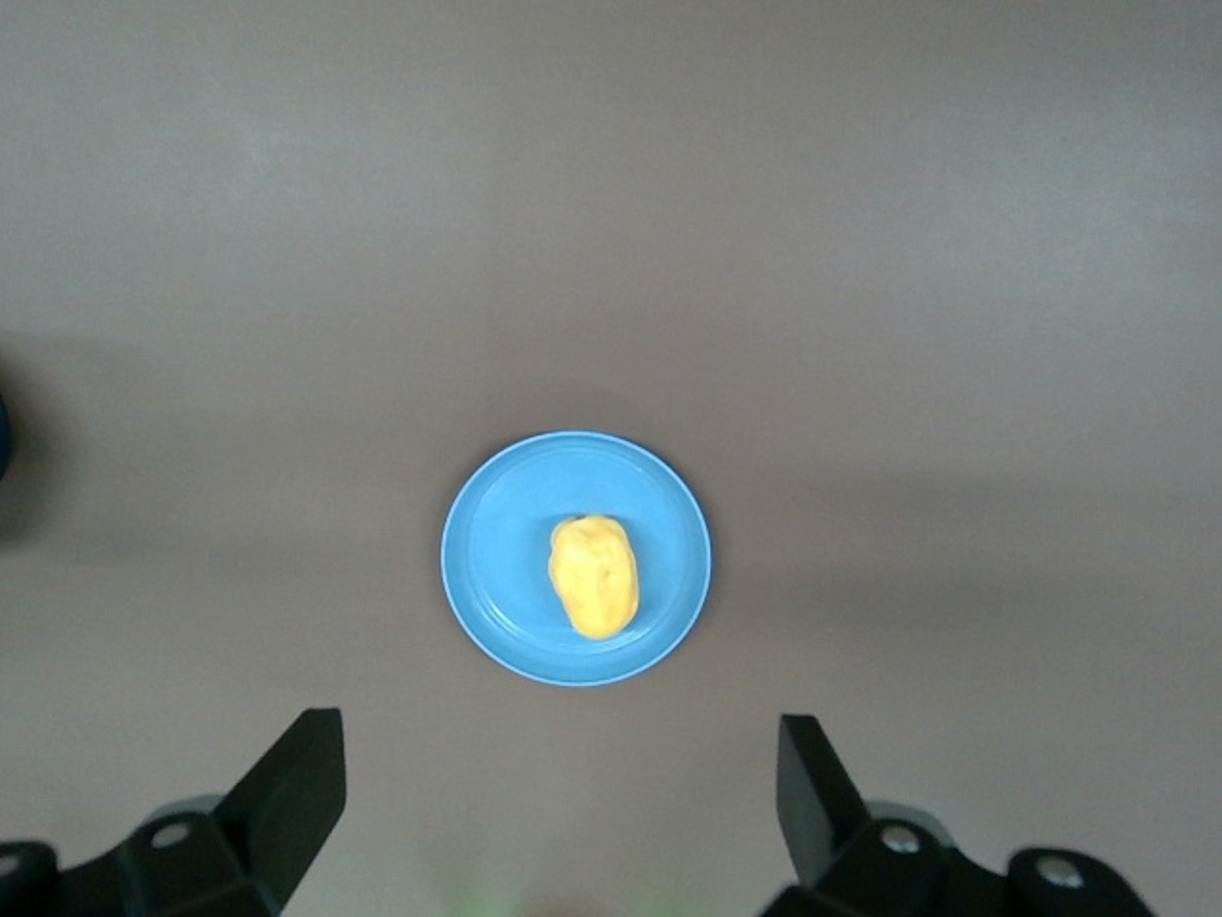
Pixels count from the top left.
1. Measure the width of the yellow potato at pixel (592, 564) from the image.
5.8 cm or so.
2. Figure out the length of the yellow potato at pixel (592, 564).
around 8.6 cm
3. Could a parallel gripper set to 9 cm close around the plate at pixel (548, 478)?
Nope.
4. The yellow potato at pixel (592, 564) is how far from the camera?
It's about 50.9 cm away.
